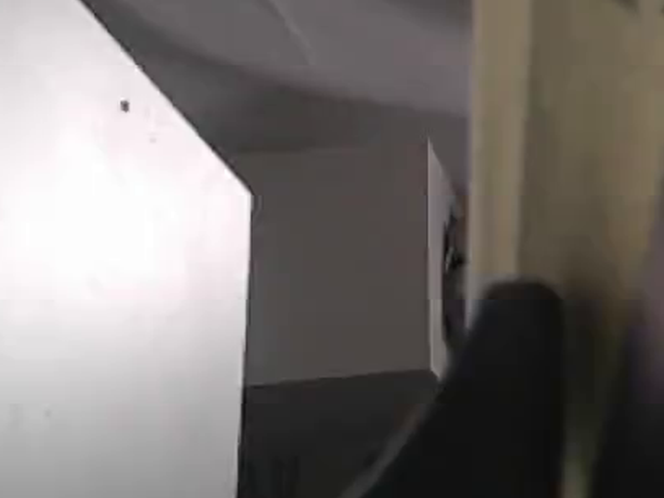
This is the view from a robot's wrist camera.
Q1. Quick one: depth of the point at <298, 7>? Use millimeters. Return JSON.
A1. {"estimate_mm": 2054}

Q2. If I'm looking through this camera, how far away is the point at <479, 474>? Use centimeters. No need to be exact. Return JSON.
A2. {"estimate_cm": 9}

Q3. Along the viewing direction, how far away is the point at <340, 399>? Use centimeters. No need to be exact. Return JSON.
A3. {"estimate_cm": 235}

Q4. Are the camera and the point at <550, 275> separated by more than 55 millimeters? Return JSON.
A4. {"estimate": true}

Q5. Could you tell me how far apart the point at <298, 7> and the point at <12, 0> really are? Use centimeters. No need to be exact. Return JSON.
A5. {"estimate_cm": 151}

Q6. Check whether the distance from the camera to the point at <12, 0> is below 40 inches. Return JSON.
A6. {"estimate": true}

